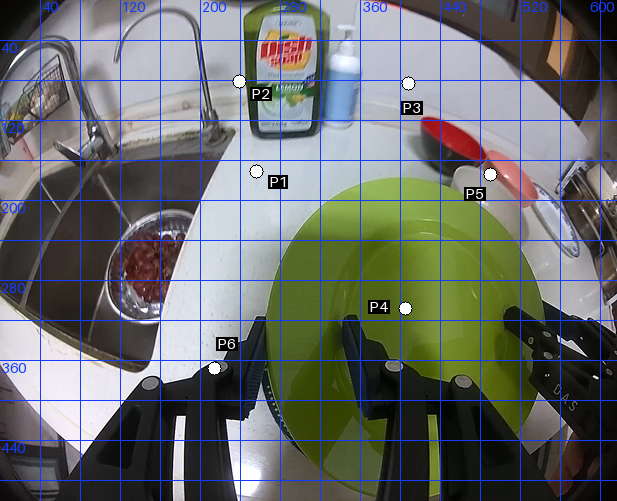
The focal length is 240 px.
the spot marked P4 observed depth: 0.126 m
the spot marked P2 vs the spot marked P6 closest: The spot marked P6
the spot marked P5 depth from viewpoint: 0.274 m
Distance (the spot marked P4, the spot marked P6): 0.104 m
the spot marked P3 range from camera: 0.298 m
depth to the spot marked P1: 0.273 m
